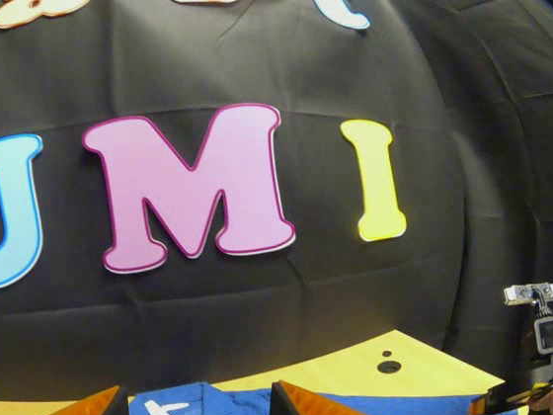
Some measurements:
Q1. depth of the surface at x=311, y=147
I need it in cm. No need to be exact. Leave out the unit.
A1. 66

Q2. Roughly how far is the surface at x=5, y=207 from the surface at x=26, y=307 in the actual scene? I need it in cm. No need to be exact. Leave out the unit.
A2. 23

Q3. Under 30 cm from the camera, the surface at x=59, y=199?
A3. No

